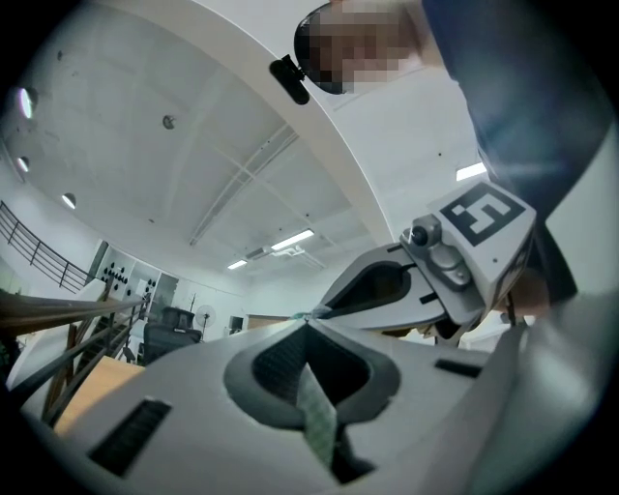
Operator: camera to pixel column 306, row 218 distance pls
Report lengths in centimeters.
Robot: 291.5
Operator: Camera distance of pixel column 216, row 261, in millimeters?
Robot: 4919
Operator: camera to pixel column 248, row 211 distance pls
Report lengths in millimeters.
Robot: 3147
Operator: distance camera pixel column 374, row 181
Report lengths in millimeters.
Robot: 2362
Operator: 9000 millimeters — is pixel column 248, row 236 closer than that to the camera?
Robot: yes
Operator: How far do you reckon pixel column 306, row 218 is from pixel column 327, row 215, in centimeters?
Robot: 52.6
